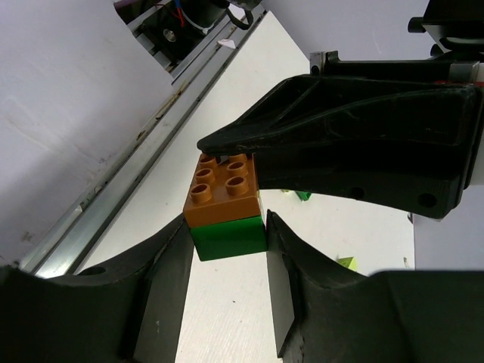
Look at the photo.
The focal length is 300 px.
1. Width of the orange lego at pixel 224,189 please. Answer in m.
0.030 m
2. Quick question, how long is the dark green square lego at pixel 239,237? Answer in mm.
31 mm
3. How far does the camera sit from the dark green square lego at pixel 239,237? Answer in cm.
13.0 cm
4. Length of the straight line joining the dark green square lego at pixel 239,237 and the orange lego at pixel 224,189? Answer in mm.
22 mm
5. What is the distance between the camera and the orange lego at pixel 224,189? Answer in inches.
5.2 in
